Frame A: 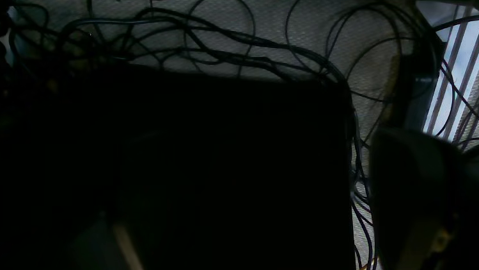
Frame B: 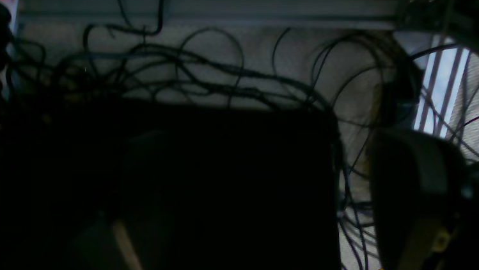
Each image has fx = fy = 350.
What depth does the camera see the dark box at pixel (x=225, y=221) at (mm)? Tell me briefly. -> Around 371 millimeters.
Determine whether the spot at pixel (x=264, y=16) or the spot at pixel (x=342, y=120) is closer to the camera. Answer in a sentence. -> The spot at pixel (x=264, y=16) is closer.
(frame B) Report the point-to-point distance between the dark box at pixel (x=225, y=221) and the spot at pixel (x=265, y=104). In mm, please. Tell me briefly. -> ~356 millimeters
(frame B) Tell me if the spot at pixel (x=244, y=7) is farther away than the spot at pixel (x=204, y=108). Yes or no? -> No.
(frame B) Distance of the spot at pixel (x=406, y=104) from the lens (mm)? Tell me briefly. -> 588 millimeters.
